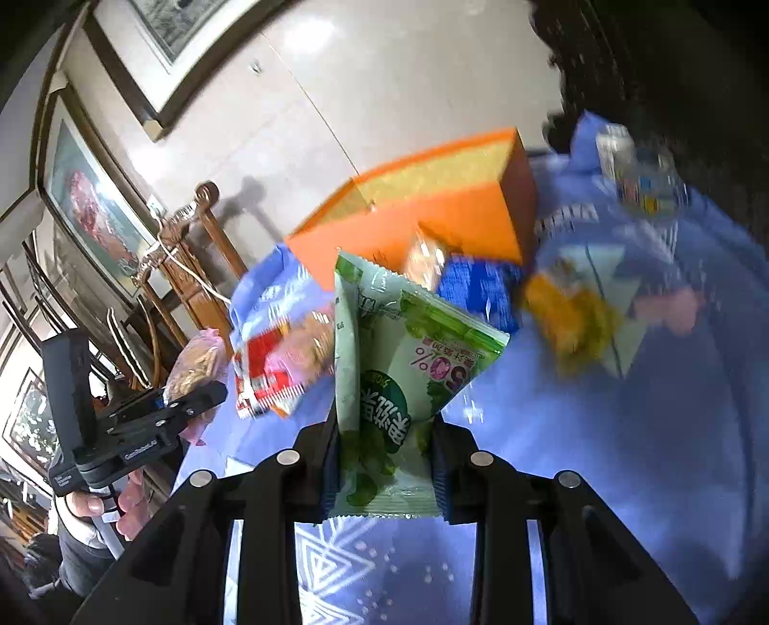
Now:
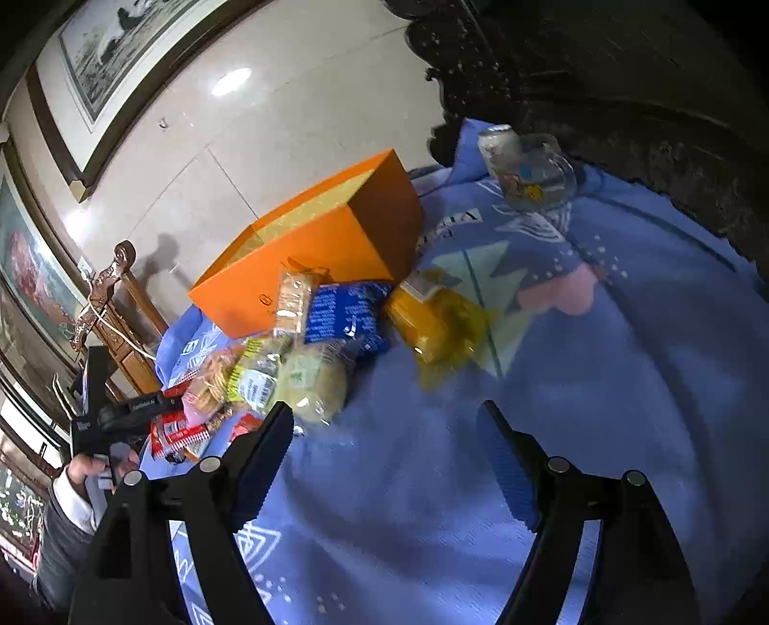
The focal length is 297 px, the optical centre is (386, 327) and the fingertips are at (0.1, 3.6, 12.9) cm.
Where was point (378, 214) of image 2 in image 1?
[516, 195]
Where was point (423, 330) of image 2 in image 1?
[564, 323]
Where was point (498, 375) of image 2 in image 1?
[619, 377]
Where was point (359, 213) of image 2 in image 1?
[505, 193]
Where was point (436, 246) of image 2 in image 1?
[557, 236]
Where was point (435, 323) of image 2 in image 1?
[575, 319]
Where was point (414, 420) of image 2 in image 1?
[545, 406]
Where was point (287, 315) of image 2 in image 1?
[416, 281]
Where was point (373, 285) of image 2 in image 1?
[508, 267]
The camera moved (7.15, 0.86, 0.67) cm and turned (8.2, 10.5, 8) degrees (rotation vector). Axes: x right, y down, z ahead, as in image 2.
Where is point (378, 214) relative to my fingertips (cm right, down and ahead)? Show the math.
Match in image 1: (516, 195)
Lens distortion: too large to triangulate
Depth ~ 29.4 cm
Right of the camera ~ -0.7 cm
Down from the camera ~ -11.8 cm
Offset = (right, down, depth) - fingertips = (-0.7, -11.8, 29.4) - (0.1, 3.6, 12.9) = (-0.8, -15.4, 16.5) cm
Between the fingers? no
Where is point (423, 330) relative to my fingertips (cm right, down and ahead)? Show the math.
Match in image 1: (564, 323)
Lens distortion: too large to triangulate
Depth ~ 20.9 cm
Right of the camera = (x - centre x) * depth / focal length = (423 - 386) * 20.9 / 297 = 2.6 cm
Down from the camera = (y - centre y) * depth / focal length = (330 - 327) * 20.9 / 297 = 0.2 cm
Offset = (right, down, depth) - fingertips = (2.6, 0.2, 20.9) - (0.1, 3.6, 12.9) = (2.5, -3.4, 8.0) cm
Between the fingers? no
